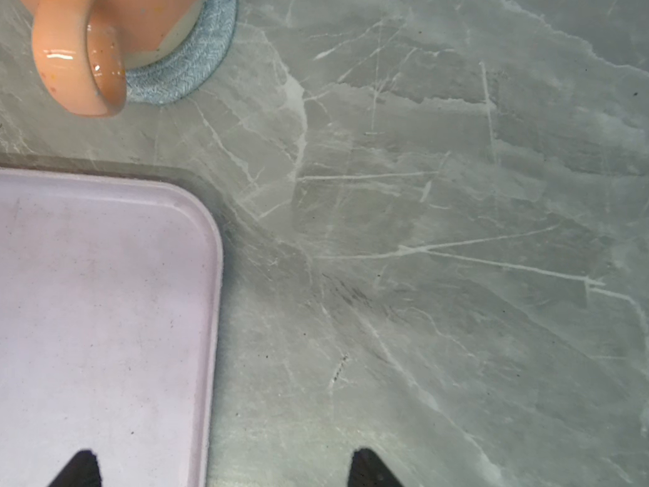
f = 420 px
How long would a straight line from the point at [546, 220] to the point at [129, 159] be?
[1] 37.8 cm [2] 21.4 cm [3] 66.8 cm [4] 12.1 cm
2
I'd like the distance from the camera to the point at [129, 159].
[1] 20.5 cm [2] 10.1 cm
1
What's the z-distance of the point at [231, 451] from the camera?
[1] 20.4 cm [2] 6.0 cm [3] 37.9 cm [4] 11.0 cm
1
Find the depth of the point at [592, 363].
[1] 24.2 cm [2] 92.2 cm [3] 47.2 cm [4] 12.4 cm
1
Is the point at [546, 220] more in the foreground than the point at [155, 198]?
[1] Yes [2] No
2
